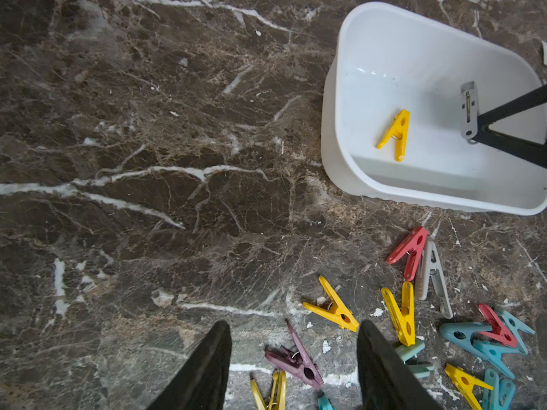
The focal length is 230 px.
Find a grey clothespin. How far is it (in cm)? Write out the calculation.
Location: (431, 271)
Endpoints: (414, 284), (444, 277)
Span in pixels = √((444 − 414)² + (284 − 277)²) = 31 px
Physical span ≈ 3.3 cm
Depth = focal length × physical span / span in pixels = 230 × 3.3 / 31 = 24.5 cm
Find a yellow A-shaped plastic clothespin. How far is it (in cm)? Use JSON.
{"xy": [401, 315], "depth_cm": 22.6}
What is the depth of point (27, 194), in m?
0.17
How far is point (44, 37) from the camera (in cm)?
19.1
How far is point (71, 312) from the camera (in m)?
0.17
